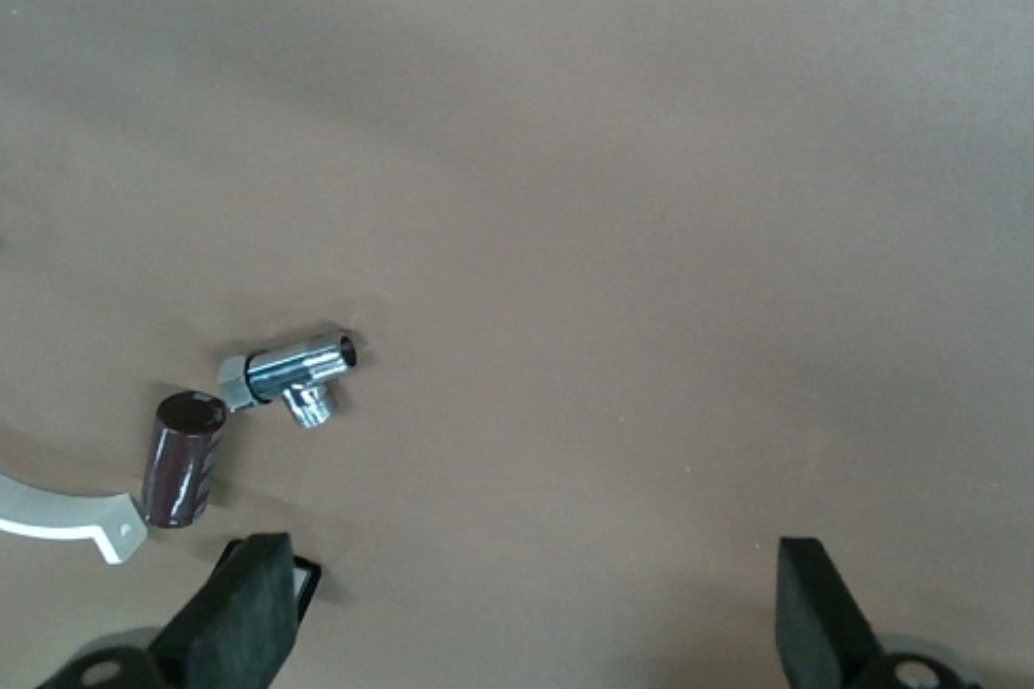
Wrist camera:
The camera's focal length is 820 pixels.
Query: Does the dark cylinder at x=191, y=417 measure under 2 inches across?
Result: yep
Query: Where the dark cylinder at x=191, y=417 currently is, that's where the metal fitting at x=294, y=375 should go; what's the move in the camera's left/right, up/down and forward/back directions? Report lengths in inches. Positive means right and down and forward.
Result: (-2.1, 0.8, 0.6)
